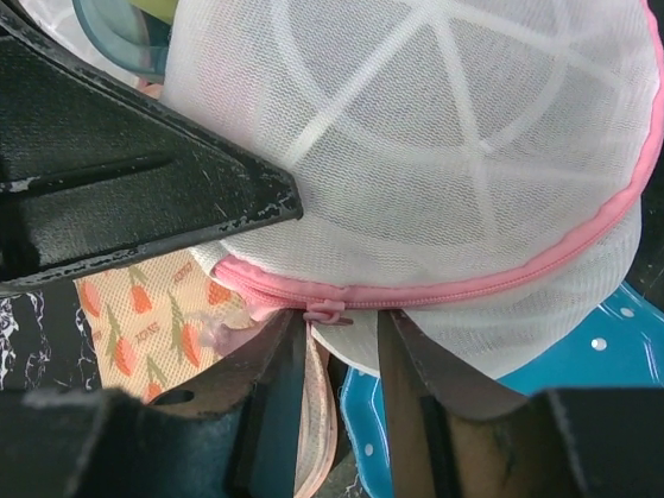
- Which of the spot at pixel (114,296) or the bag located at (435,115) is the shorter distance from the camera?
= bag located at (435,115)
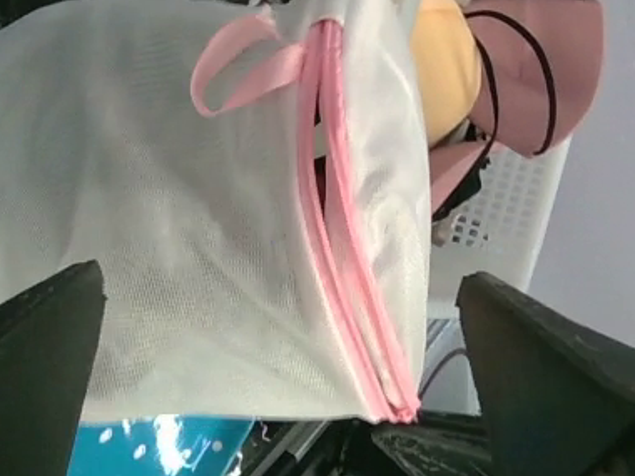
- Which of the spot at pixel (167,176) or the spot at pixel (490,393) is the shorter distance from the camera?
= spot at pixel (490,393)
